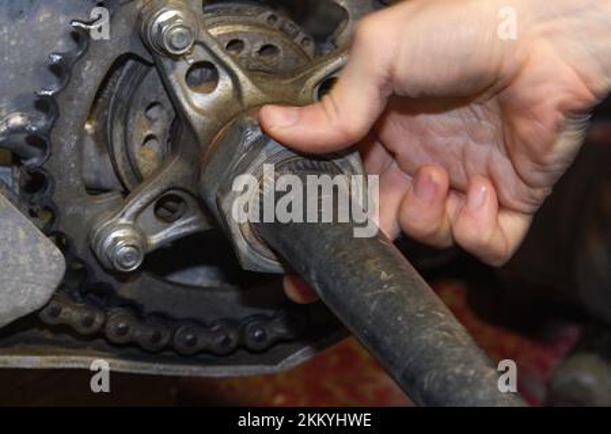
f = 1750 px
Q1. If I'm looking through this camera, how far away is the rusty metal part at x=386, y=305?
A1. 0.615 m

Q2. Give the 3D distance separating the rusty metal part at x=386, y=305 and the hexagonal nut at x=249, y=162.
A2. 0.088 m

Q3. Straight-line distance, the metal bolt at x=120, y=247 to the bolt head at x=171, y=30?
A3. 0.090 m

